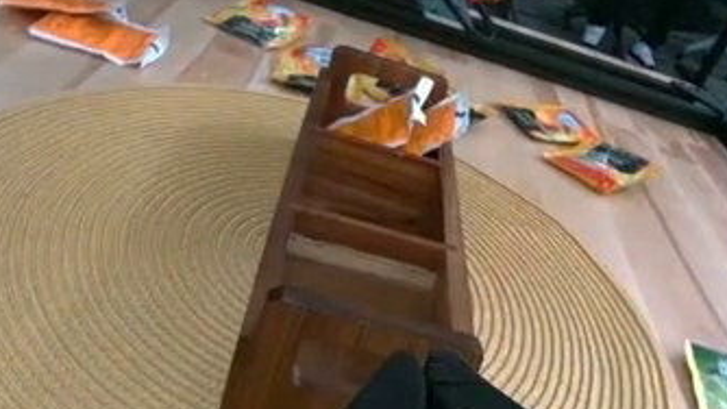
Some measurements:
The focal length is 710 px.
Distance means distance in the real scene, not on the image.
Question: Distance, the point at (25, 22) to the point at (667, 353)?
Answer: around 446 mm

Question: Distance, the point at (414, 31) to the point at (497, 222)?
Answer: around 343 mm

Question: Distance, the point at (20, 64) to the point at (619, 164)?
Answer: around 428 mm

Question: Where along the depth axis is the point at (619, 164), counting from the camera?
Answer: around 558 mm

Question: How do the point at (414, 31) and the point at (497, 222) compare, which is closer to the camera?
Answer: the point at (497, 222)

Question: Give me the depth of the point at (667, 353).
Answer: around 363 mm

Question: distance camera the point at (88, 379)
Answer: around 241 mm

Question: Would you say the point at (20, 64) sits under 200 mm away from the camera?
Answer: nope

